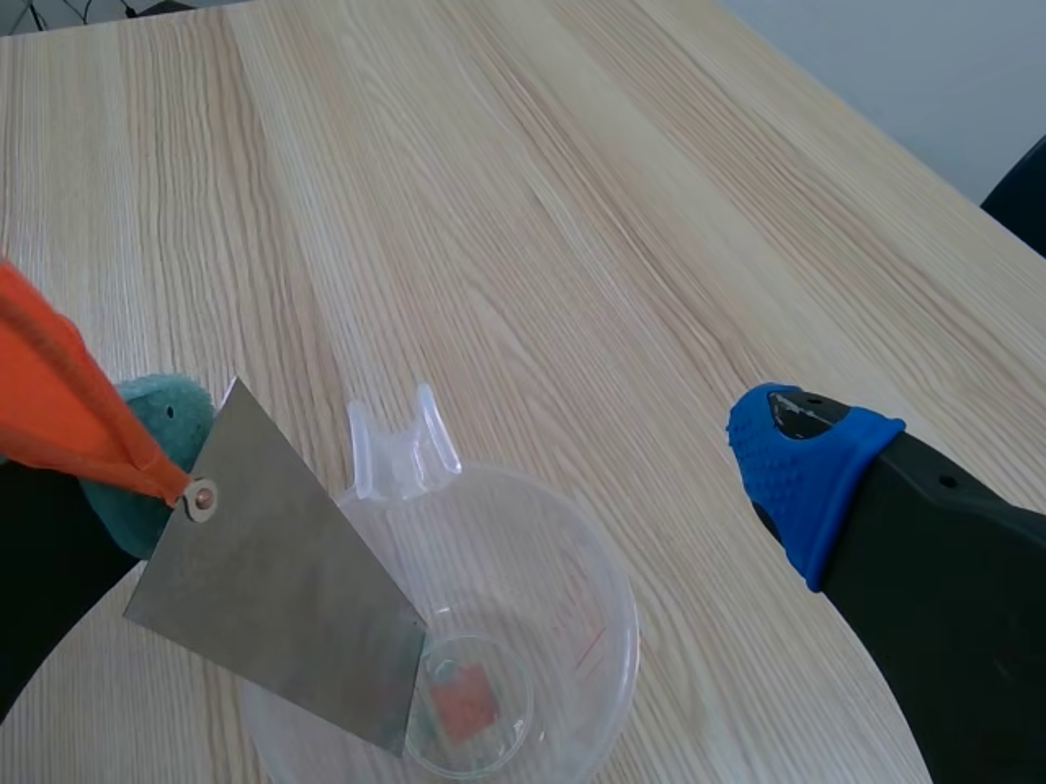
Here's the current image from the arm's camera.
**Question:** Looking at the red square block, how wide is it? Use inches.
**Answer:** 0.8 in

